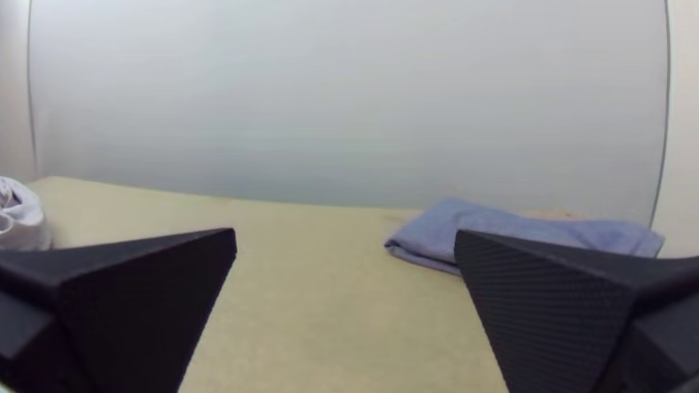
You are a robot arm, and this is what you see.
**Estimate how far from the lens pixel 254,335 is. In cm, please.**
about 28.8 centimeters

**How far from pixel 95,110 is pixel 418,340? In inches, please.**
about 38.6 inches

